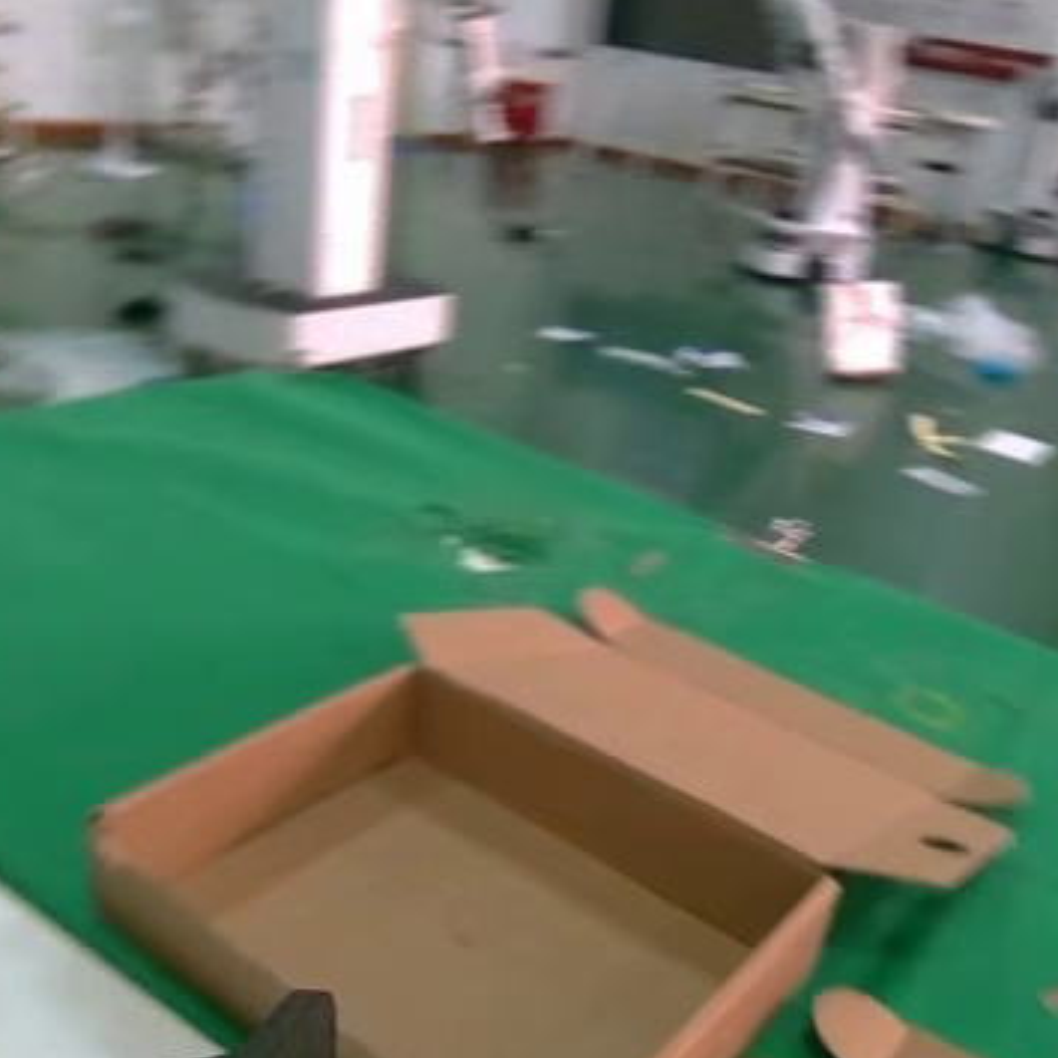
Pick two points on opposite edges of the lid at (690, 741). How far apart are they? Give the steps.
Actual size ≈ 32.1 cm
Endpoints: (417, 617), (974, 871)
Size in the image = sqrt((974 - 417)^2 + (871 - 617)^2) = 612 px
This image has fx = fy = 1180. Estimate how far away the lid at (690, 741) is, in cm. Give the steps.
Distance from the camera = focal length * actual size / size in the image = 1180 * 32.1 / 612 = 61.9 cm
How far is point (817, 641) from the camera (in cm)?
80.4
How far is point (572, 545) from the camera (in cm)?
88.5
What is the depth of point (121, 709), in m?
0.602
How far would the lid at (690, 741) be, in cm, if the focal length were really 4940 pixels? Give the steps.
Distance from the camera = focal length * actual size / size in the image = 4940 * 32.1 / 612 = 259.1 cm
